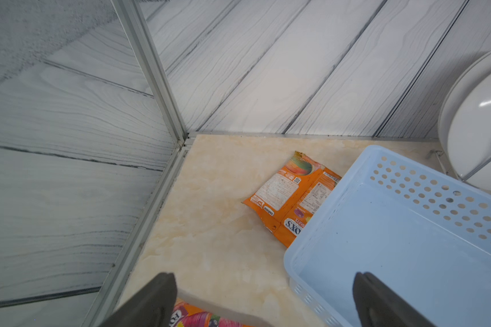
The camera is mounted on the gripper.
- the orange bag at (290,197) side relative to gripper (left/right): right
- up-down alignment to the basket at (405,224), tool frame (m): 0.13 down
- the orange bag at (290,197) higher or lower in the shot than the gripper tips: higher
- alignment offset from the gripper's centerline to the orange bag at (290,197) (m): 0.06 to the right, 0.10 down
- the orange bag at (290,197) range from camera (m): 0.33
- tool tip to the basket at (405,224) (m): 0.32
